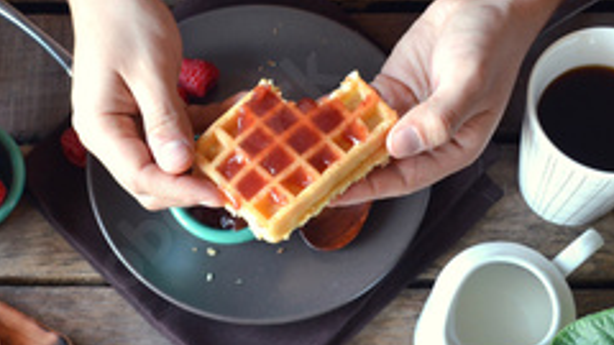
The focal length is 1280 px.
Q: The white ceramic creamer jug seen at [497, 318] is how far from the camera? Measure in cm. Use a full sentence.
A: The estimated depth of the white ceramic creamer jug seen at [497, 318] from the camera is 73.1 centimeters.
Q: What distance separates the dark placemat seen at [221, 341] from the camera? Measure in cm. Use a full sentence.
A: Along the camera's viewing axis, the dark placemat seen at [221, 341] is 74.8 centimeters out.
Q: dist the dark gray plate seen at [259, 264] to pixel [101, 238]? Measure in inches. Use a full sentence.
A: A string stretched from the dark gray plate seen at [259, 264] to pixel [101, 238] would measure 3.9 inches.
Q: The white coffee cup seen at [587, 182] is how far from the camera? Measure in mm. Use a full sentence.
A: In camera coordinates, the white coffee cup seen at [587, 182] has a depth of 700 millimeters.
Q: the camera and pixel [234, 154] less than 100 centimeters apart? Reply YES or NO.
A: YES
